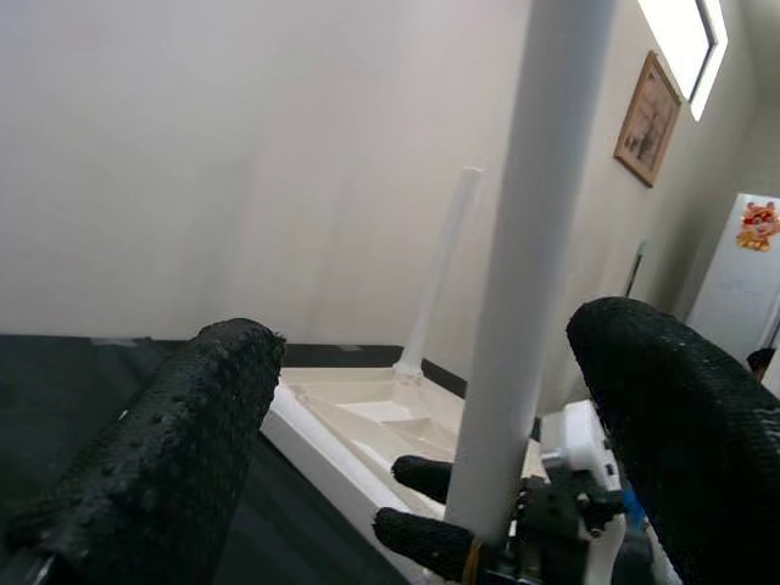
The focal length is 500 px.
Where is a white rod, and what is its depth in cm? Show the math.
Pixel: (562, 149)
Edges: (490, 261), (561, 273)
Size in pixels = sqrt((561 - 490)**2 + (273 - 261)**2) = 72 px
Physical size ~ 3.1 cm
Depth = focal length * physical size / size in pixels = 500 * 3.1 / 72 = 21.5 cm
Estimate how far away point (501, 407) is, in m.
0.24
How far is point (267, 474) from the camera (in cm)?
49.4
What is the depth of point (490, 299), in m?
0.23
